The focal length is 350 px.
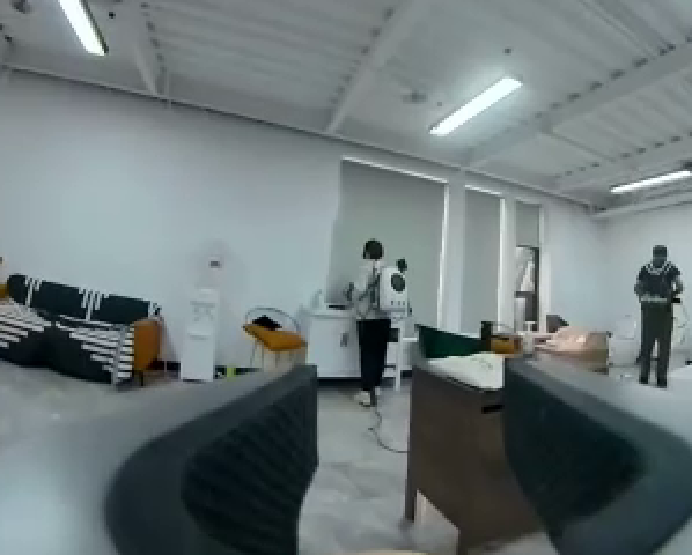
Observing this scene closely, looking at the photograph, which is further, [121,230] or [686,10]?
[121,230]

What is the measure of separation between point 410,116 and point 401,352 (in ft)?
8.262

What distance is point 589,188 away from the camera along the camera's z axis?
4.398 metres

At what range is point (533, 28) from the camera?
173.4cm

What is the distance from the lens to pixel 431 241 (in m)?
4.347

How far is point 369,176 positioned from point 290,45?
6.314 ft

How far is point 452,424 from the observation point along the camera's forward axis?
4.010 feet

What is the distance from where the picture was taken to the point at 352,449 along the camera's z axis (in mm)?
2235

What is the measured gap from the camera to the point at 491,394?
1.094 metres

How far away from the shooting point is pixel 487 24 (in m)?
1.798

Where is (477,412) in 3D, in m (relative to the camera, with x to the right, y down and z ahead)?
(0.415, 0.462, 1.096)

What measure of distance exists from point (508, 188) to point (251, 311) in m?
3.874

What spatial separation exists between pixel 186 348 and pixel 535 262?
464.5 centimetres

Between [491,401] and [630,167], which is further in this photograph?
[630,167]

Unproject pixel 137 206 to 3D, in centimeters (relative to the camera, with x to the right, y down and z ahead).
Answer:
(-207.4, -61.1, 324.6)

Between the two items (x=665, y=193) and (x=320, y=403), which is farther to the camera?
(x=665, y=193)

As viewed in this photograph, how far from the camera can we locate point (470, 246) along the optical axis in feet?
14.737

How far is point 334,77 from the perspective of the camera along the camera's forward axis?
111.43 inches

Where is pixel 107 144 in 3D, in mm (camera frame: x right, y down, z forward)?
(-2463, -1206, 3109)

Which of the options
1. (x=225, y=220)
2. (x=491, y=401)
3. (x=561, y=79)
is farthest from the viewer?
(x=225, y=220)

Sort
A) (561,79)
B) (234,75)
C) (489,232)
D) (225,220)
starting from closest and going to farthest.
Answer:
(561,79), (234,75), (225,220), (489,232)

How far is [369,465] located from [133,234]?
290.5 centimetres

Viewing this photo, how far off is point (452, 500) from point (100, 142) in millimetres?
4024
